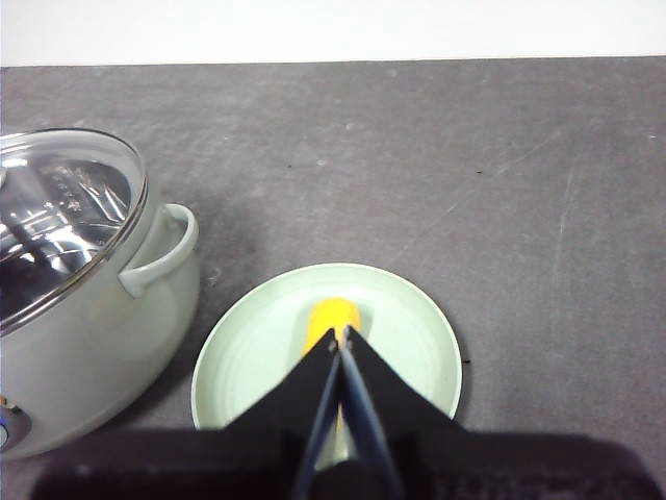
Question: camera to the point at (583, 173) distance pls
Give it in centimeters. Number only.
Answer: 50.3

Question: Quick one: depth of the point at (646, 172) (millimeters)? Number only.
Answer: 492

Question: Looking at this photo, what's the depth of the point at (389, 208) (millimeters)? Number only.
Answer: 503

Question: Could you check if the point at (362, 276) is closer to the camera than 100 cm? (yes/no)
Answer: yes

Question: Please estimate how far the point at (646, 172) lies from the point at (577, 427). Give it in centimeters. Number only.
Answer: 30.8

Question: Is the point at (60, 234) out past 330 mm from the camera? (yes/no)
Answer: yes

